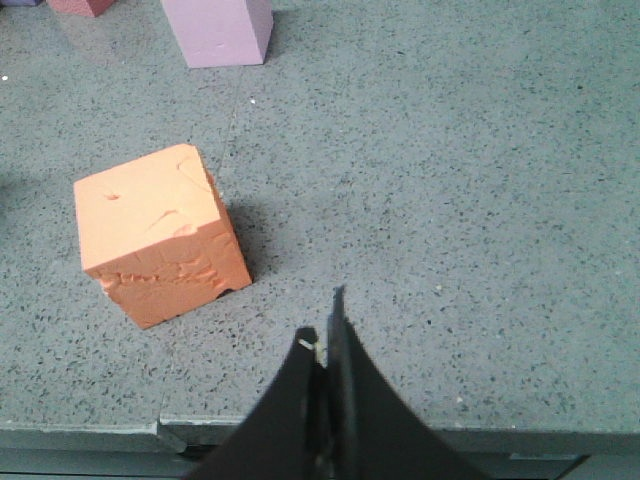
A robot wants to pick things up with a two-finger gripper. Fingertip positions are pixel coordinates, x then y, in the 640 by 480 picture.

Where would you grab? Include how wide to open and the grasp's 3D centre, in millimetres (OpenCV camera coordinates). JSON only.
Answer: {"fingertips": [[86, 277], [244, 195]], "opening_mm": 90, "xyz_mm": [-78, 4, 260]}

